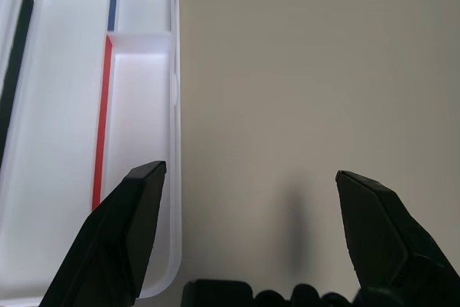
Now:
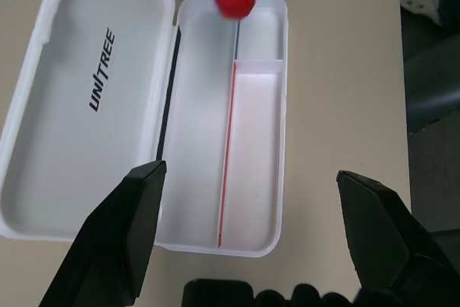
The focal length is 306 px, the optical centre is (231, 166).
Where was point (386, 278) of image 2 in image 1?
on the gripper
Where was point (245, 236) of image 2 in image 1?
out of view
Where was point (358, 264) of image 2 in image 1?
on the gripper
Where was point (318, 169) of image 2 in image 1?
hidden
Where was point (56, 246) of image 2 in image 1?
out of view
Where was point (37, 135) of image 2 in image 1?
out of view
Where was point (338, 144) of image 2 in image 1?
hidden
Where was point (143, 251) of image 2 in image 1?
on the gripper
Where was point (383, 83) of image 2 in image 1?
out of view
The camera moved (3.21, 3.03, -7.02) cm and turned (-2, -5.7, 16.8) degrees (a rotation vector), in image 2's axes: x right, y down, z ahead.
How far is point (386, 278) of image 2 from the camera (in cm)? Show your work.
Same point in image 1: it moves with the camera, so can't triangulate
Depth ~ 8.4 cm
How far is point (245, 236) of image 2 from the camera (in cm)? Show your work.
Same point in image 1: out of view, so can't triangulate
Depth ~ 19.2 cm
